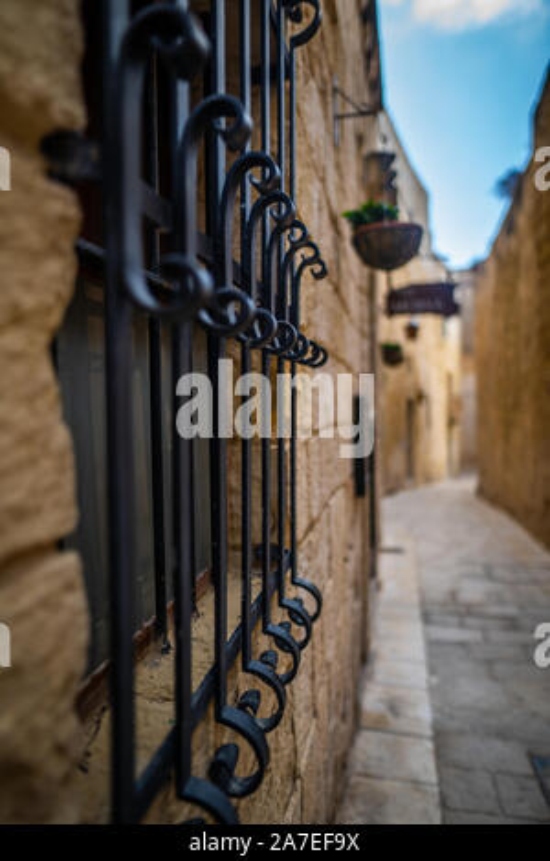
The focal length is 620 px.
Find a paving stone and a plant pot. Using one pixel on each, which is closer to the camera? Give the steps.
Paving stone: at (389, 803), depth ≈ 240.1 cm
Plant pot: at (387, 244), depth ≈ 291.8 cm
Compare the depths: 240.1 < 291.8
Closer to the camera: paving stone
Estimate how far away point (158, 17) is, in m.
0.723
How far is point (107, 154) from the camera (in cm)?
74.6
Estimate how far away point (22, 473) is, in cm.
68.5
